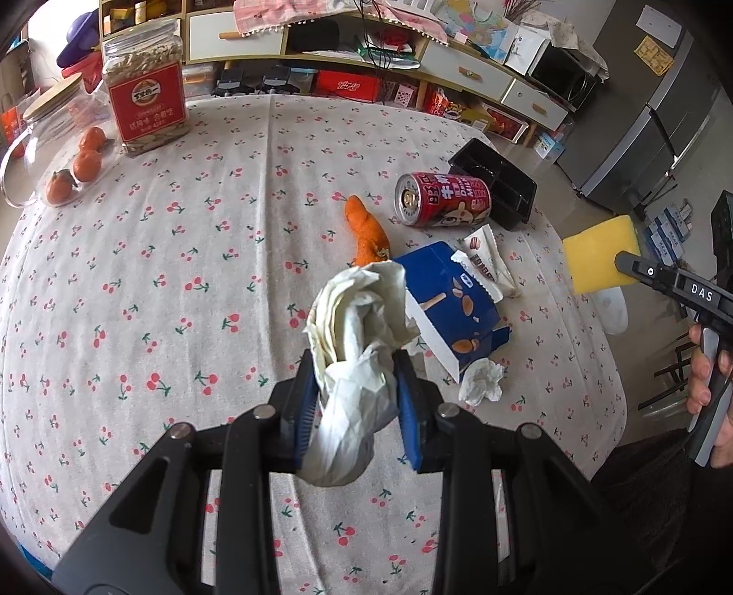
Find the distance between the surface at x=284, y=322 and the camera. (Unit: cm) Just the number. 18.6
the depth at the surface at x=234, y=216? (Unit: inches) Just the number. 8.5
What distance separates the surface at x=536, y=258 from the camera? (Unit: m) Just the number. 0.291
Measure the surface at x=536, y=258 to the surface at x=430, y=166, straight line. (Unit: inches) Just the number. 6.9
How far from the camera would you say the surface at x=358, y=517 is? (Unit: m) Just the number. 0.132
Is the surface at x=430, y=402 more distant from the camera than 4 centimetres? yes
